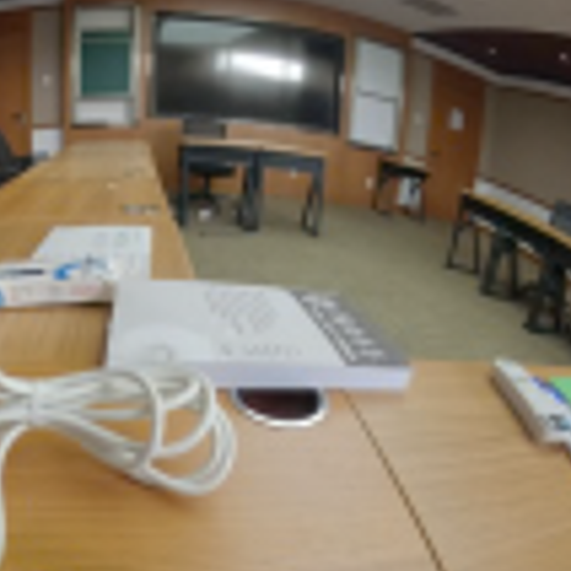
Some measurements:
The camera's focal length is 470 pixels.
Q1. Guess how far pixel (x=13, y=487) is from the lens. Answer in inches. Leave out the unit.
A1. 9.6

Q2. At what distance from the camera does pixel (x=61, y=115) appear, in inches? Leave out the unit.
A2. 184.2

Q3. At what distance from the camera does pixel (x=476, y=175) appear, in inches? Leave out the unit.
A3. 261.7

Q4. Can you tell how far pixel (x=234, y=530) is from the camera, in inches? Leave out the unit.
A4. 10.0

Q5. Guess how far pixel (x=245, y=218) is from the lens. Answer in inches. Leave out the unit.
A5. 159.8

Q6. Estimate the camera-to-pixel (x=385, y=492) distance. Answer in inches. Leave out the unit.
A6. 12.2

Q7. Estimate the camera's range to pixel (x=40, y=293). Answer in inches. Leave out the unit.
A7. 19.2

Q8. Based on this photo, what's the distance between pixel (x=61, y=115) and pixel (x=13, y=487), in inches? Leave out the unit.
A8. 212.3

